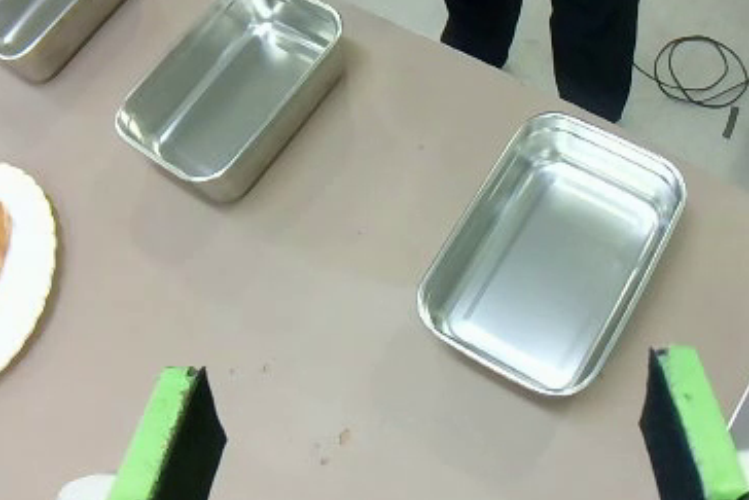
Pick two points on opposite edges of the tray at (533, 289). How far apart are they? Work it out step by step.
Actual size ~ 13.3 cm
Opposite edges: (469, 208), (639, 296)
Size in pixels = sqrt((639 - 469)**2 + (296 - 208)**2) = 191 px
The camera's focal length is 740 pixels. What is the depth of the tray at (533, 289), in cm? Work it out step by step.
Distance = focal length * actual size / size in pixels = 740 * 13.3 / 191 = 51.5 cm
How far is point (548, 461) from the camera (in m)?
0.469
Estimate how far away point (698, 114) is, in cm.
155.8
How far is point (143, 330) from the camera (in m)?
0.550
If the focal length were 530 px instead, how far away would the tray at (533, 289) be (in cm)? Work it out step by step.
Distance = focal length * actual size / size in pixels = 530 * 13.3 / 191 = 36.9 cm
